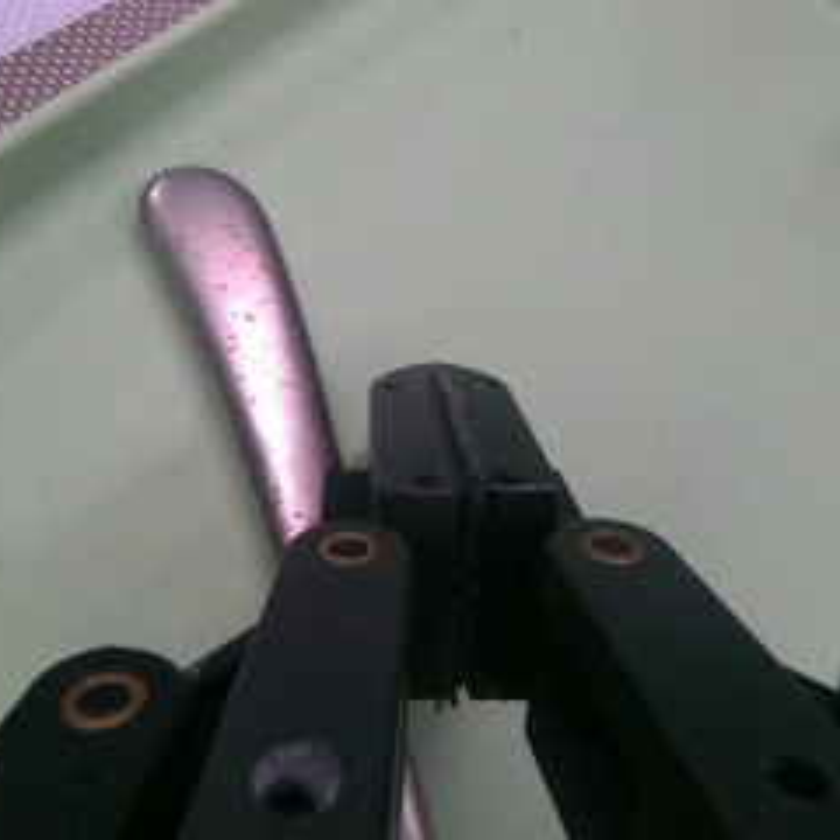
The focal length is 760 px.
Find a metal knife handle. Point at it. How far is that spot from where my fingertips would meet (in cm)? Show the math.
Where the fingertips would meet: pixel (421, 433), depth: about 11.2 cm
Metal knife handle: pixel (246, 344), depth: about 11.0 cm
Forward = object depth - fingertip depth = 11.0 - 11.2 = -0.2 cm
Right of the fingertips: about -2.5 cm
Down from the fingertips: about -1.3 cm
Distance = sqrt(forward^2 + right^2 + down^2) = sqrt((-0.2)^2 + (-2.5)^2 + (-1.3)^2) = 2.8 cm
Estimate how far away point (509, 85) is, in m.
0.15
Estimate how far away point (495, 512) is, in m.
0.07
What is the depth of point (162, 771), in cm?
5.3
